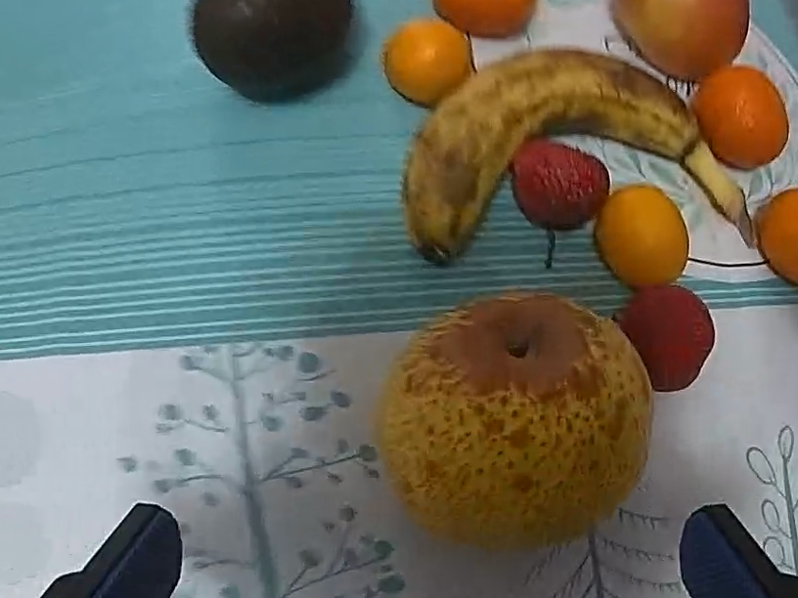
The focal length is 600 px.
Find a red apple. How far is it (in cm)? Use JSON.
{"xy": [683, 5], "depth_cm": 22.0}
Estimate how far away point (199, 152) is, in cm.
21.2
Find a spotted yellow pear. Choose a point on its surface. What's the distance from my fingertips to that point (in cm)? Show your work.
Where the fingertips would meet: at (423, 498), depth ≈ 13.1 cm
Spotted yellow pear: at (514, 421), depth ≈ 14.1 cm
Forward = object depth - fingertip depth = 14.1 - 13.1 = 1.0 cm
Right of the fingertips ≈ 2.2 cm
Down from the fingertips ≈ -1.6 cm
Straight-line distance = √(forward² + right² + down²) = √(1.0² + 2.2² + (-1.6)²) = 2.9 cm
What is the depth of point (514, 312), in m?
0.160
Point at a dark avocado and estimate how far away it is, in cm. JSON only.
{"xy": [271, 17], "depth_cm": 17.8}
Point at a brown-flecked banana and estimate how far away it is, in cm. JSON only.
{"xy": [546, 123], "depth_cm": 21.1}
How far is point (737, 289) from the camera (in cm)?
22.6
